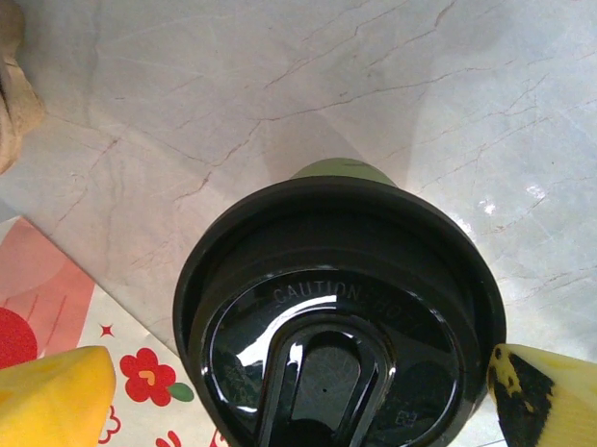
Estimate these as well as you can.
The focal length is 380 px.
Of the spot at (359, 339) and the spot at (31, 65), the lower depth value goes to the spot at (359, 339).
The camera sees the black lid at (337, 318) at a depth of 83 mm.
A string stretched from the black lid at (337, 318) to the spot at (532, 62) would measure 157 mm.
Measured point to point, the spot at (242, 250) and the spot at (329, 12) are 132 mm apart.
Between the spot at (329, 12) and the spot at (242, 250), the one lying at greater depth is the spot at (329, 12).
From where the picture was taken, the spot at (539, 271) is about 201 mm away.
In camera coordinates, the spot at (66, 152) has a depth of 210 mm.
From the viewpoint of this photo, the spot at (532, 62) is 167 mm away.
